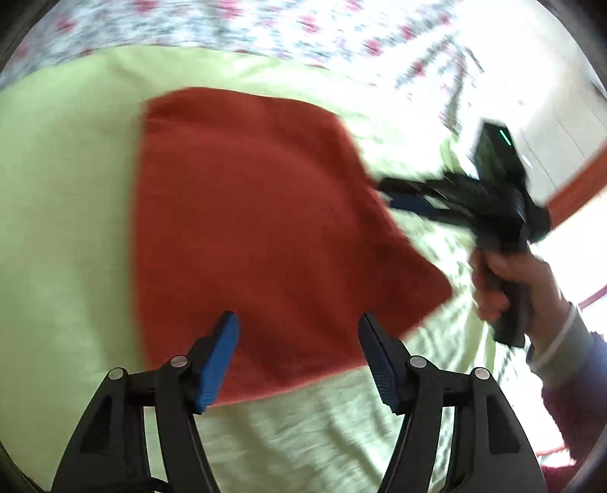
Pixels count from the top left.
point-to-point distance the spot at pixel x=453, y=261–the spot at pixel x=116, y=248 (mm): 394
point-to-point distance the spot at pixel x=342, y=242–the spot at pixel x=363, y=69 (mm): 364
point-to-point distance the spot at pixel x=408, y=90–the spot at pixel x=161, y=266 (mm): 551
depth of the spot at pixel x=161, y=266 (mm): 141
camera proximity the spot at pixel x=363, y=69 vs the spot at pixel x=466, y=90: spot at pixel x=363, y=69
